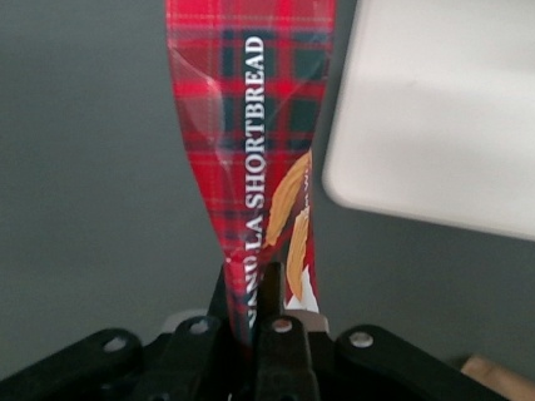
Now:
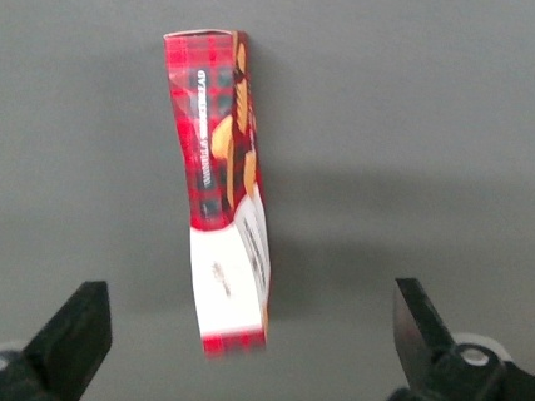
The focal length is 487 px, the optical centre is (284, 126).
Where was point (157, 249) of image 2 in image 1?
[12, 275]
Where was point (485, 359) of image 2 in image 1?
on the gripper
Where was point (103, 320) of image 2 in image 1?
on the gripper
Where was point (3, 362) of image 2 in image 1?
on the gripper
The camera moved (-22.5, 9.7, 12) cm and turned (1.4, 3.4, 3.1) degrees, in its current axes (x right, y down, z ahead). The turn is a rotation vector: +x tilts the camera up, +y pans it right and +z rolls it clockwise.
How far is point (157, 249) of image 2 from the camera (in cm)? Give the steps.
Same point in image 1: (12, 275)
Lens distortion: small
Without the rotation = (12, 275) rotated by (-1.4, -3.4, -3.1) degrees = (-20, 310)
Disparity in x = -20 - 157 = -177 px
Pixels from centre = -20 - 284 = -304 px
Depth = (focal length · move right - pixels from centre · move ahead) / disparity = (487 · (-22.5) - (-304) · 12) / (-177) = (-10957.5 - (-3648)) / (-177) = -7309.5 / (-177) = 41.3 cm
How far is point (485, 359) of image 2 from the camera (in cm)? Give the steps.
Same point in image 1: it moves with the camera, so can't triangulate
Depth by eye ≈ 10.1 cm
